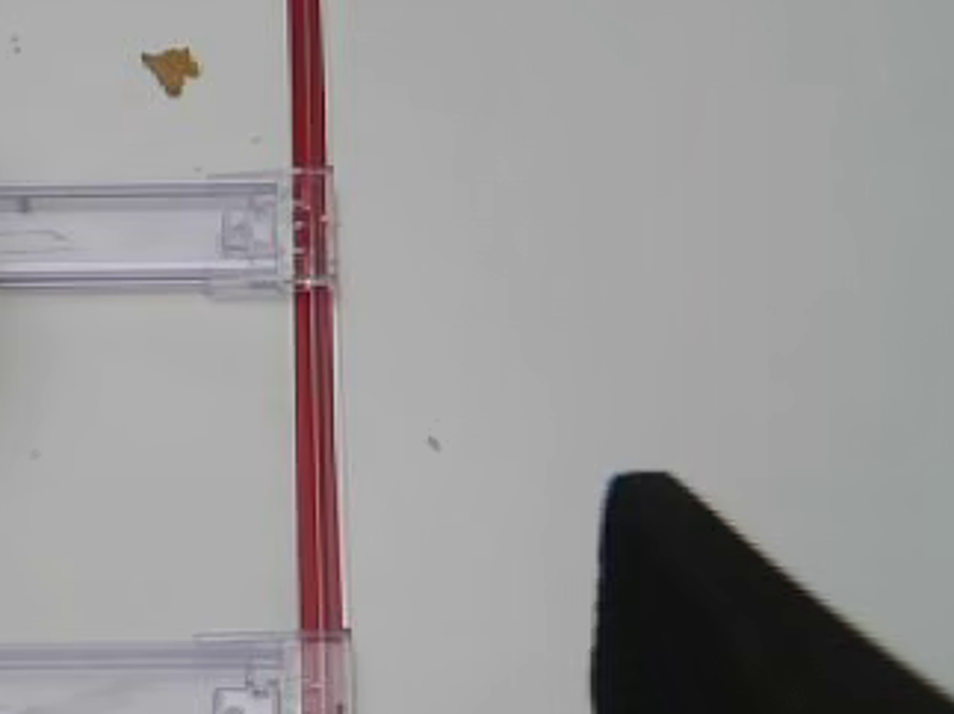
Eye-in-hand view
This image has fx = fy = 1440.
gripper to the crumb near (172, 69): go left or go right?
Options: right | left
left
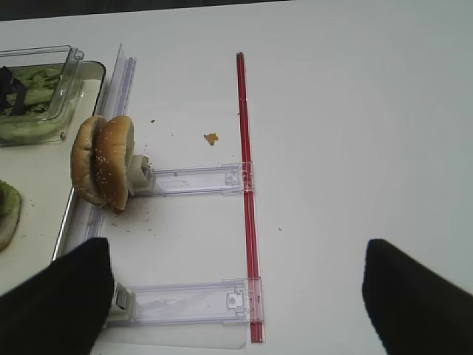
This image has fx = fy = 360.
gripper to the thin red strip near (247, 194): go left or go right?
Options: left | right
right
